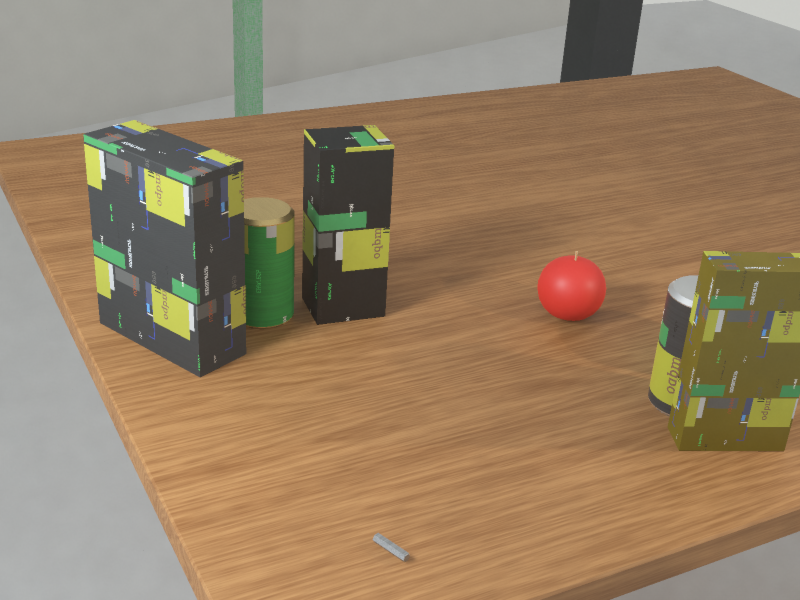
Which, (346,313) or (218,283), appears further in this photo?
(346,313)

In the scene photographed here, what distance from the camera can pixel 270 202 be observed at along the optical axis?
1.090 metres

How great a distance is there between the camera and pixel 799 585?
207.8cm

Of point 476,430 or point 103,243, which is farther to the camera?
point 103,243

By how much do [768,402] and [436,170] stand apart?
0.708m

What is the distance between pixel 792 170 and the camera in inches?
63.40

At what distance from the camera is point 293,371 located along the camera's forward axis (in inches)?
40.89

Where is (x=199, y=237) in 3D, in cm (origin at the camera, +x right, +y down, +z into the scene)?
(-17.8, -5.5, 95.5)

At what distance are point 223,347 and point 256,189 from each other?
17.67 inches

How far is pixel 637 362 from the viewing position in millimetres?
1088

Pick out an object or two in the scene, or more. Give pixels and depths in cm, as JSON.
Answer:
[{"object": "box", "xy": [740, 355], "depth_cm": 91.1}]

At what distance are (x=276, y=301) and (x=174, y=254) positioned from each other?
14.6 cm

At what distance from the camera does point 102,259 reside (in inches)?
41.58

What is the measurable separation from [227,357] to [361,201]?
7.95 inches

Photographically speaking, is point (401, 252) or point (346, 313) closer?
point (346, 313)

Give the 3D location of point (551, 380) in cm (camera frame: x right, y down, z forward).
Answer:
(14.7, 7.8, 104.9)

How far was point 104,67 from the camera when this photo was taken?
4.117 meters

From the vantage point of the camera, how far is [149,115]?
4.301 meters
